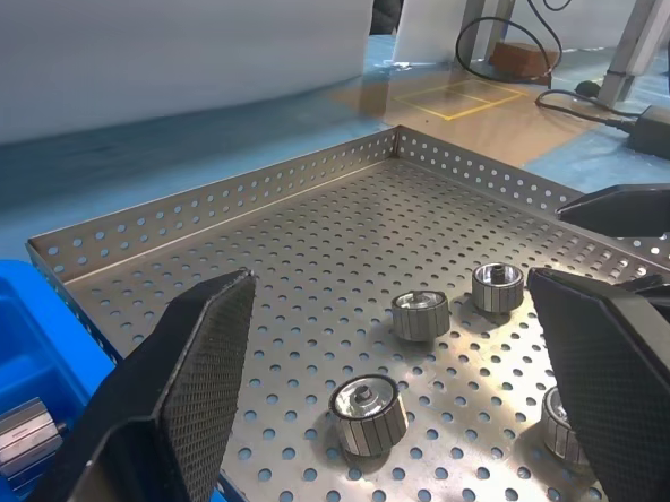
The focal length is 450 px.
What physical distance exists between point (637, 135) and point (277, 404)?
0.68m

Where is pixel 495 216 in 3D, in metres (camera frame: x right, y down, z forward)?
(0.157, -0.034, 0.433)

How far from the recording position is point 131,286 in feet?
1.02

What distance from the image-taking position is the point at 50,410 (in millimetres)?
200

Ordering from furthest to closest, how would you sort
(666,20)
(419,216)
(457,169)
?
1. (666,20)
2. (457,169)
3. (419,216)

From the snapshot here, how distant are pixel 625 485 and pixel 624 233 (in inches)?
7.73

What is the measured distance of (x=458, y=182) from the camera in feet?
1.60

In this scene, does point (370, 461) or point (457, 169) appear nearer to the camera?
point (370, 461)

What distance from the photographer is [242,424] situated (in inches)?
8.98

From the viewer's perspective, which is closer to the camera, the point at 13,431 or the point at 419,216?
the point at 13,431

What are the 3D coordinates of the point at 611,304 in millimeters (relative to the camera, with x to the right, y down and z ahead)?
(46, 9, 73)

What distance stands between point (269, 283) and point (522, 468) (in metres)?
0.20

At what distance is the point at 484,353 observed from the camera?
28.0 centimetres

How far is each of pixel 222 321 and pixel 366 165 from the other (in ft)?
1.44

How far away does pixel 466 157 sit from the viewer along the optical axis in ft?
1.56

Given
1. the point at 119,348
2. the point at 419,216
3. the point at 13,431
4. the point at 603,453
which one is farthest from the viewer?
the point at 419,216

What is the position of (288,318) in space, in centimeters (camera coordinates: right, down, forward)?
(-3.1, 4.4, 29.4)

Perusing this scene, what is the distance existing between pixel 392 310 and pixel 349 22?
0.61 meters

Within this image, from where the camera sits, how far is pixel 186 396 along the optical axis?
0.219ft

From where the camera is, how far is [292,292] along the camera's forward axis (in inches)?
12.48

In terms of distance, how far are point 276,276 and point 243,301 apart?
9.25 inches

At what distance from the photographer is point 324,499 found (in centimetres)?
19.9

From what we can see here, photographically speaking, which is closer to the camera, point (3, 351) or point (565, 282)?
point (565, 282)
